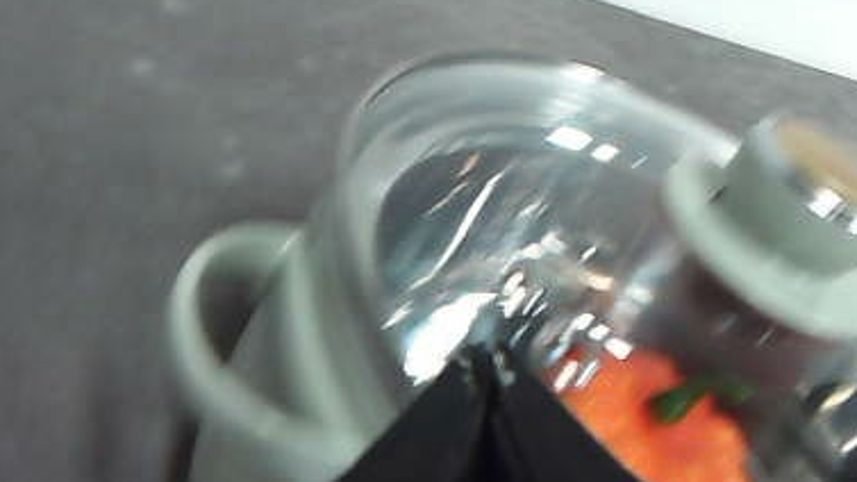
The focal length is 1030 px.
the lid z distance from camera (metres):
0.305
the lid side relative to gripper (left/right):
right
